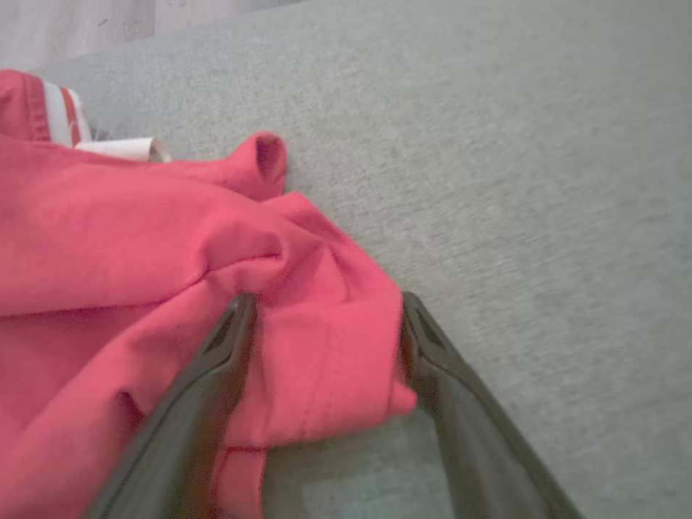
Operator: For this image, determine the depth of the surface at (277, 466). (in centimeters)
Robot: It's about 8.8 cm away.
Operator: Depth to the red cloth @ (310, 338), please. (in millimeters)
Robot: About 94 mm from the camera.
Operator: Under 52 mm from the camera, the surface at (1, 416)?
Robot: no
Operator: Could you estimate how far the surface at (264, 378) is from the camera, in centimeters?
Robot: The camera is 9.1 cm from the surface at (264, 378).
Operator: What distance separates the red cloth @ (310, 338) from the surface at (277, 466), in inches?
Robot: The distance is about 1.3 in.
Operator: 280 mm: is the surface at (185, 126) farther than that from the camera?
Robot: no
